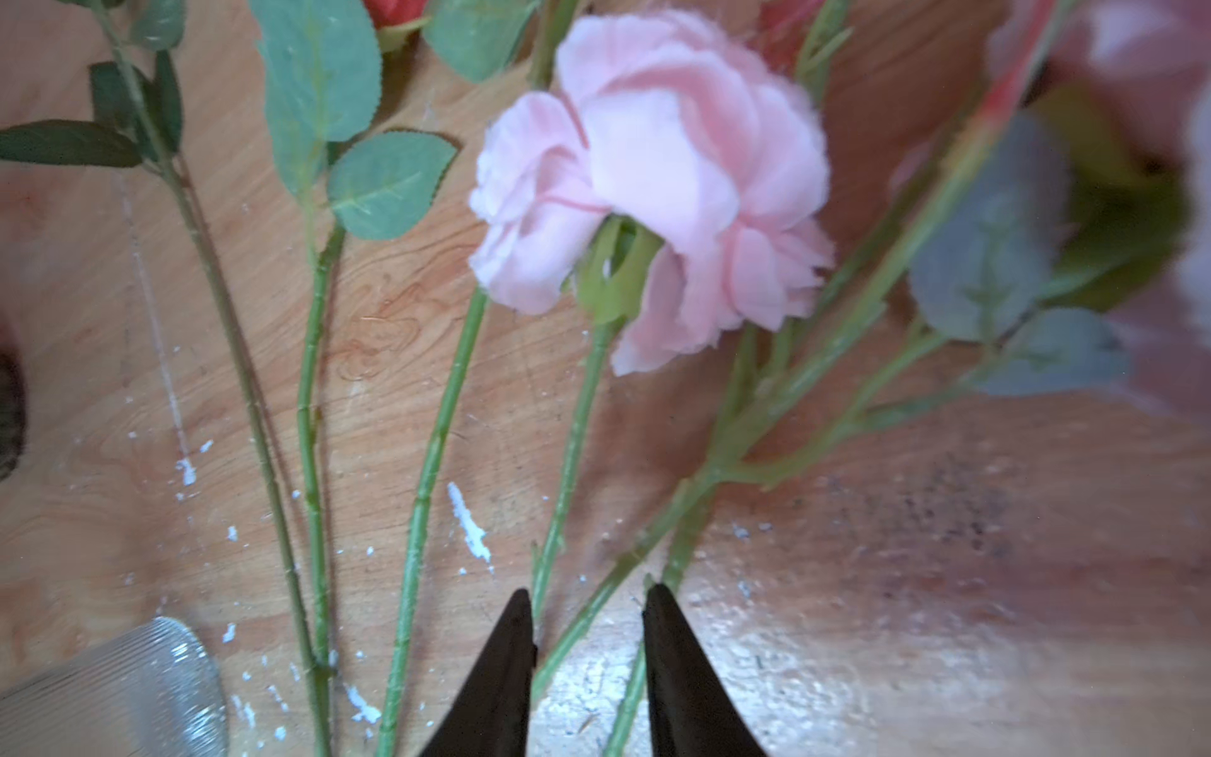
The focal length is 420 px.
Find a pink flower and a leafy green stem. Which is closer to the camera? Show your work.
Pink flower: pixel (675, 137), depth ≈ 7.0 cm
Leafy green stem: pixel (208, 256), depth ≈ 20.7 cm
Depths: 7.0 < 20.7
Answer: pink flower
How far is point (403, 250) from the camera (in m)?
0.162
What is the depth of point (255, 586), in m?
0.195
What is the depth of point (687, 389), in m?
0.121
